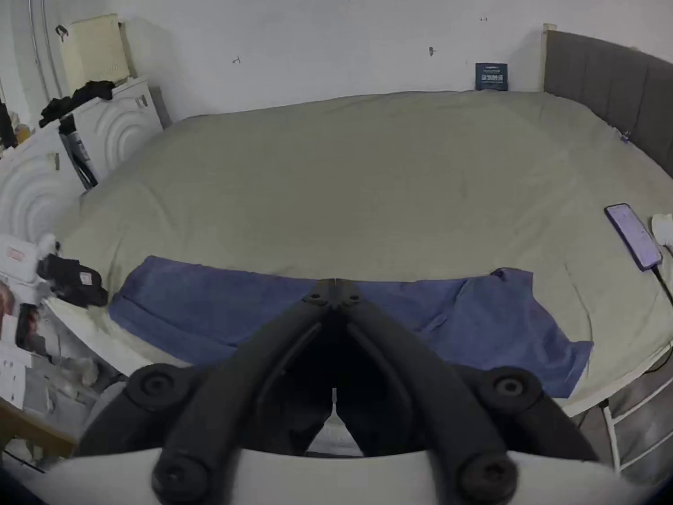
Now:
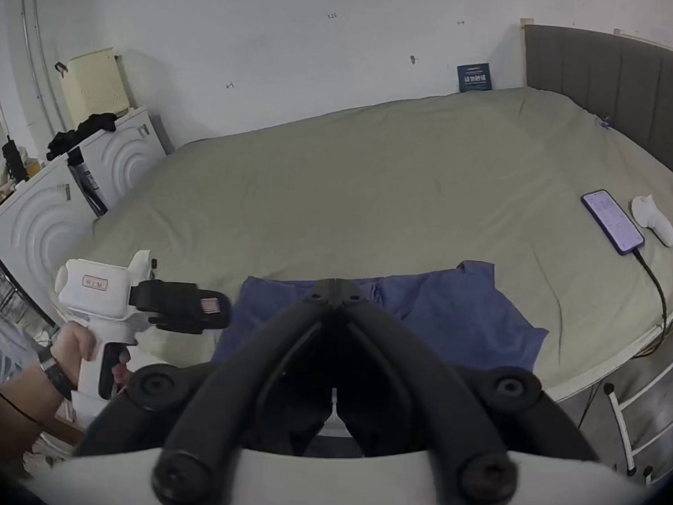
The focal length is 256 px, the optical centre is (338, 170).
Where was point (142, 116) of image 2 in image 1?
[142, 86]
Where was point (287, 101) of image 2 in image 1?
[296, 82]
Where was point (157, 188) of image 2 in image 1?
[151, 163]
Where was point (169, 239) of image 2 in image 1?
[159, 222]
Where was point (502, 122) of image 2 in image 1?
[523, 124]
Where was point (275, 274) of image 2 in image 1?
[282, 270]
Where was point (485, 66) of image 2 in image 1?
[504, 67]
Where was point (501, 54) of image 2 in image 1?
[520, 56]
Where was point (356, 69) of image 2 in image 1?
[371, 55]
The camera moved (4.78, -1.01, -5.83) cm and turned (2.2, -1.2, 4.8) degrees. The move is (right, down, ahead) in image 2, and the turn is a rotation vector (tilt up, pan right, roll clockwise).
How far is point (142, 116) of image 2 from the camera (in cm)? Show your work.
Match in image 1: (142, 86)
Lens distortion: too large to triangulate
Estimated depth: about 125.8 cm
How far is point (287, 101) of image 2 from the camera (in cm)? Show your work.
Match in image 1: (296, 82)
Lens distortion: small
With the camera's turn undone = (296, 82) rotated by (-2.2, 1.2, -4.8) degrees = (295, 97)
Parallax in x = 295 - 287 = 8 px, too small to triangulate
Estimated depth: about 130.9 cm
